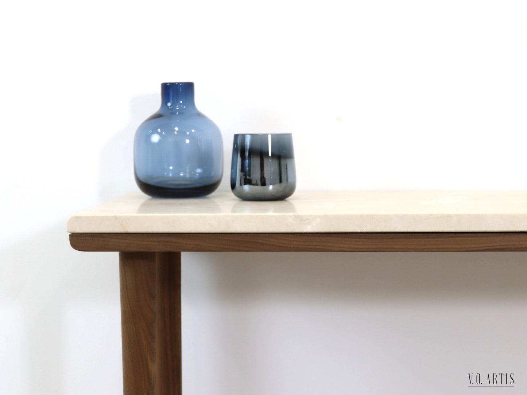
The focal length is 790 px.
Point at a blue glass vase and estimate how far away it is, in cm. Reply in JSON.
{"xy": [178, 147], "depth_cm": 114.8}
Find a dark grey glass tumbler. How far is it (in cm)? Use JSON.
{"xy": [263, 166], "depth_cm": 110.0}
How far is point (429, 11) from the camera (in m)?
1.26
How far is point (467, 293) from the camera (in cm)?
129.6
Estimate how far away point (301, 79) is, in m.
1.27
